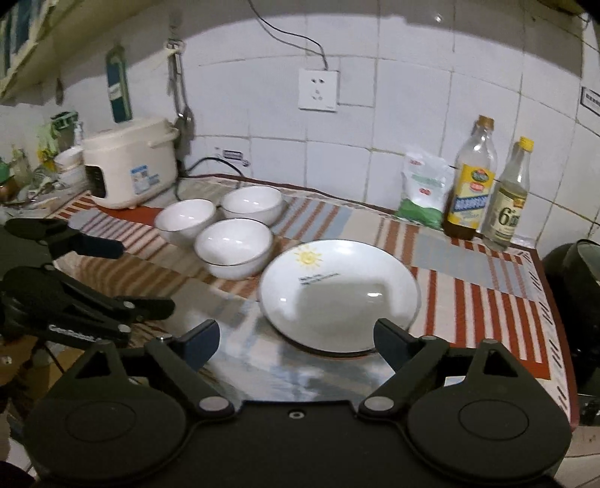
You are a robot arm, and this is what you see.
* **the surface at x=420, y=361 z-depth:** 0.076 meters.
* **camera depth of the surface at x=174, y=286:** 0.415 meters.
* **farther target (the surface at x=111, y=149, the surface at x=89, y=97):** The surface at x=89, y=97.
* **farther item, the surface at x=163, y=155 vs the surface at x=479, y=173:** The surface at x=163, y=155.
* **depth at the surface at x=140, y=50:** 0.578 meters.
